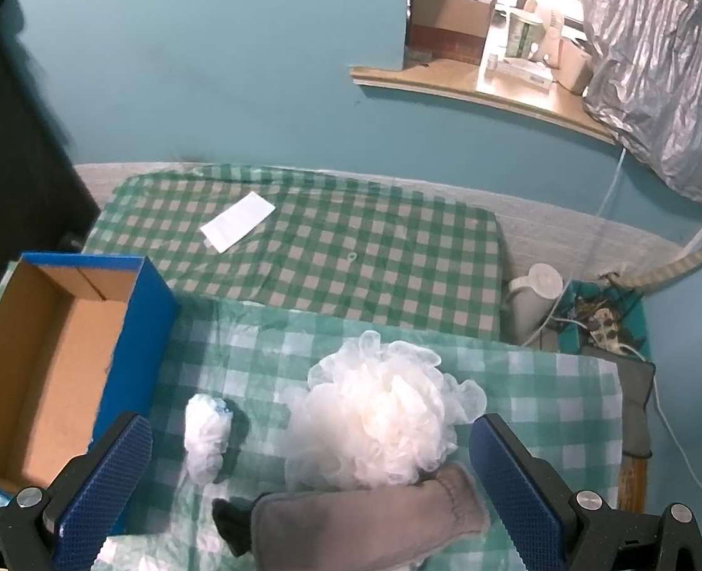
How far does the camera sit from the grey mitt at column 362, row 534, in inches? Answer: The range from the camera to the grey mitt at column 362, row 534 is 10.2 in.
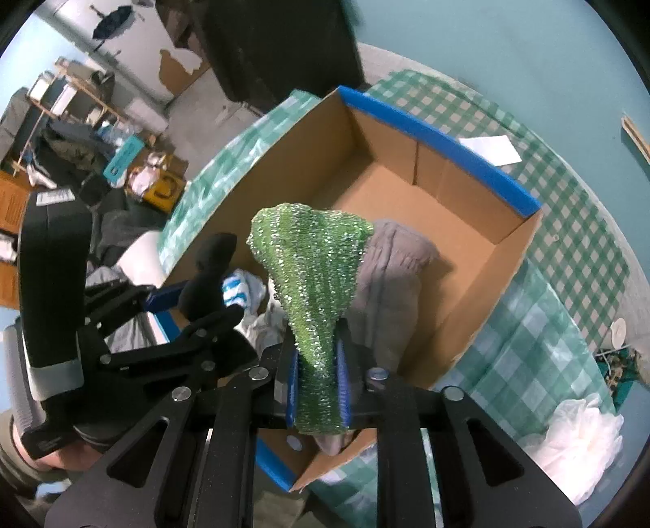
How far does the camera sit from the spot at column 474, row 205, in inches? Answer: The range from the camera to the spot at column 474, row 205 is 8.1 in.
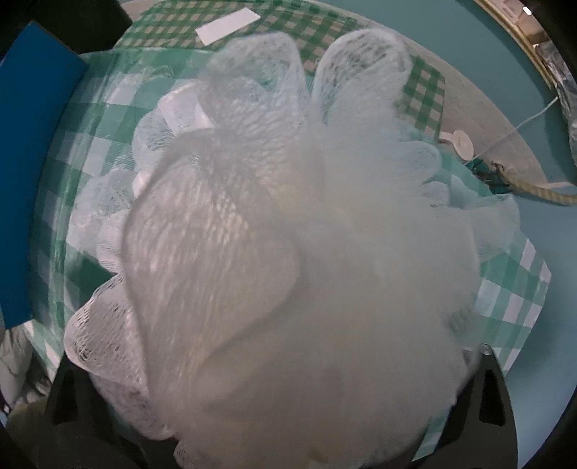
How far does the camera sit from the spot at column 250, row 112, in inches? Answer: The range from the camera to the spot at column 250, row 112 is 4.6 in.
